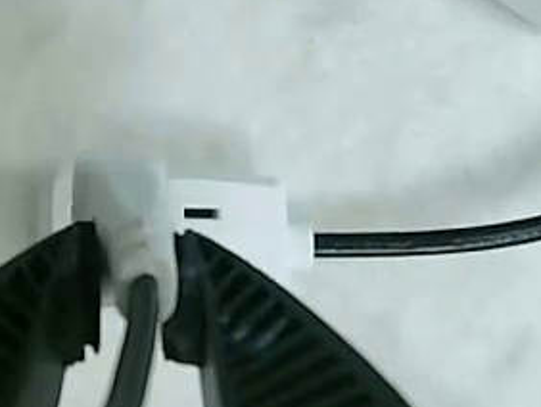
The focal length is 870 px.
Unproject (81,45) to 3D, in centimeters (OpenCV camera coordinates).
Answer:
(-4.2, -3.5, 18.9)

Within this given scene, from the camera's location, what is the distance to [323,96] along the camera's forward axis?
8.03 inches

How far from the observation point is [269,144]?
199 mm

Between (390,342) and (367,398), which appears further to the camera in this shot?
(390,342)

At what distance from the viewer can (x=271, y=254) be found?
0.185 m

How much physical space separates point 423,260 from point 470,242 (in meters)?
0.013

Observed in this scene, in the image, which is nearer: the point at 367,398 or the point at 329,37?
the point at 367,398

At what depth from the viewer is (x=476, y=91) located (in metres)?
0.216

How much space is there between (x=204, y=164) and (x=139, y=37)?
3.2cm

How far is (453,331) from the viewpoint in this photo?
20.8 cm

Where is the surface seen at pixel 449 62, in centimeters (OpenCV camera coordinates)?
(4.2, -3.4, 21.4)

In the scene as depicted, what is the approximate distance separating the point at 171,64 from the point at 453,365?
9.2 cm

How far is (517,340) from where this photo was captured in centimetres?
21.2

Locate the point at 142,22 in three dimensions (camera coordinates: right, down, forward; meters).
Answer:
(-0.029, -0.041, 0.194)

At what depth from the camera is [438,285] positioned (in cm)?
20.8

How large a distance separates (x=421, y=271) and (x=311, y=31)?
6.0 centimetres

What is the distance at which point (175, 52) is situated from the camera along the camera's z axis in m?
0.195

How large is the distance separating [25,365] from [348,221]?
11.3 cm

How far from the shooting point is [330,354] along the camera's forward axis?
0.348ft

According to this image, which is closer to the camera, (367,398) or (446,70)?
(367,398)
